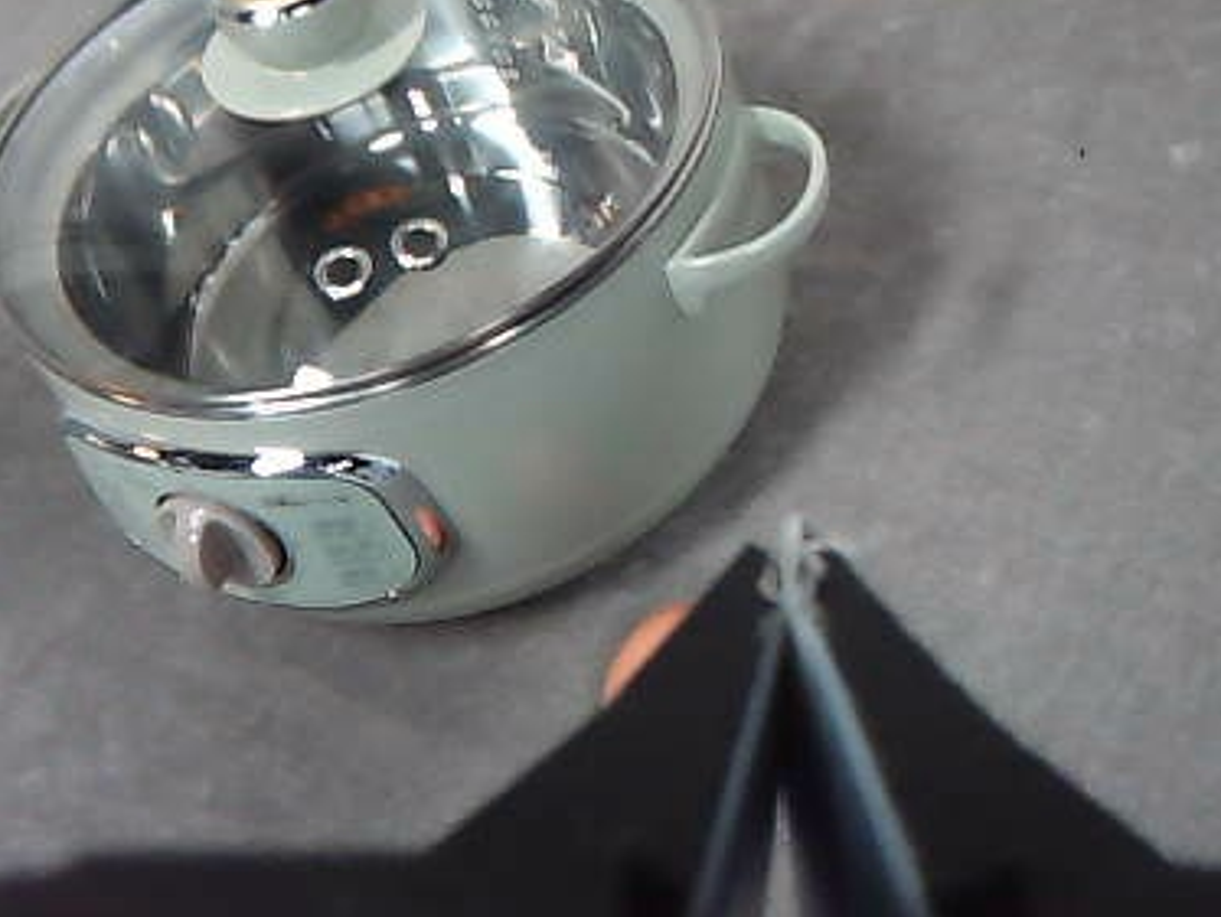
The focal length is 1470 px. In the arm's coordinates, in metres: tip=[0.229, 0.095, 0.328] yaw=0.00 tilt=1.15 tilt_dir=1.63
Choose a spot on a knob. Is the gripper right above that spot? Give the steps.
Knob: pixel (223, 549)
Where the gripper would land: below the picture
Offset right in the picture ≈ -0.191 m
Offset up in the picture ≈ 0.167 m
Picture right, in the arm's axes = (cos(yaw), sin(yaw)) = (cos(0.00), sin(0.00)) = (1.000, 0.000)
Picture up, in the arm's axes = (-sin(yaw), cos(yaw)) = (0.000, 1.000)
Move = offset right · picture right + offset up · picture up = -0.191 · (1.000, 0.000) + 0.167 · (0.000, 1.000) = (-0.191, 0.167) m
Goal = tip + move = (0.229, 0.095) + (-0.191, 0.167) = (0.038, 0.262) m
Distance to move = √((-0.191)² + 0.167²) = 0.254 m
Lined up (within 0.02 m)? 0.254 ≥ 0.02, so no
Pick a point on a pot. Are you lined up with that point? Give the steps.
Pot: pixel (390, 239)
Where the gripper would land: below the picture
Offset right in the picture ≈ -0.183 m
Offset up in the picture ≈ 0.323 m
Picture right, in the arm's axes = (cos(yaw), sin(yaw)) = (cos(0.00), sin(0.00)) = (1.000, 0.000)
Picture up, in the arm's axes = (-sin(yaw), cos(yaw)) = (0.000, 1.000)
Move = offset right · picture right + offset up · picture up = -0.183 · (1.000, 0.000) + 0.323 · (0.000, 1.000) = (-0.183, 0.323) m
Goal = tip + move = (0.229, 0.095) + (-0.183, 0.323) = (0.046, 0.418) m
Distance to move = √((-0.183)² + 0.323²) = 0.371 m
Lined up (within 0.02 m)? 0.371 ≥ 0.02, so no
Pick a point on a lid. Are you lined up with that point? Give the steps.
Lid: pixel (373, 132)
Where the gripper would land: below the picture
Offset right in the picture ≈ -0.179 m
Offset up in the picture ≈ 0.335 m
Picture right, in the arm's axes = (cos(yaw), sin(yaw)) = (cos(0.00), sin(0.00)) = (1.000, 0.000)
Picture up, in the arm's axes = (-sin(yaw), cos(yaw)) = (0.000, 1.000)
Move = offset right · picture right + offset up · picture up = -0.179 · (1.000, 0.000) + 0.335 · (0.000, 1.000) = (-0.179, 0.335) m
Goal = tip + move = (0.229, 0.095) + (-0.179, 0.335) = (0.050, 0.430) m
Distance to move = √((-0.179)² + 0.335²) = 0.380 m
Lined up (within 0.02 m)? 0.380 ≥ 0.02, so no
